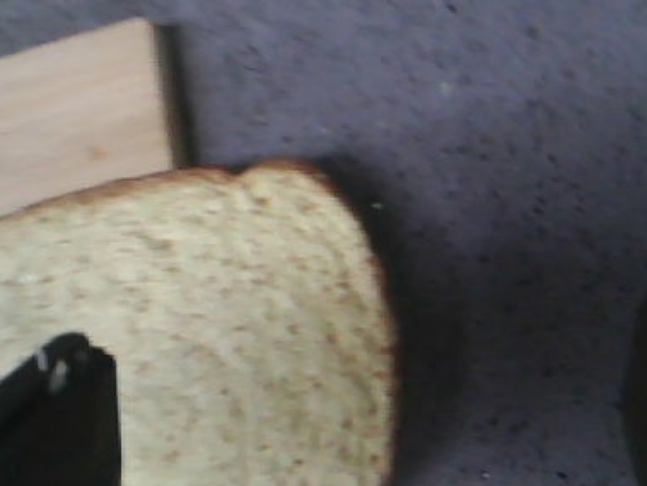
### the depth at the point at x=246, y=314? Measure in cm.
23.5

### What's the z-distance of the point at x=239, y=469 from the camera? Measure in cm.
22.7

### What's the distance from my viewpoint to the point at x=183, y=483? Measure in cm.
23.0

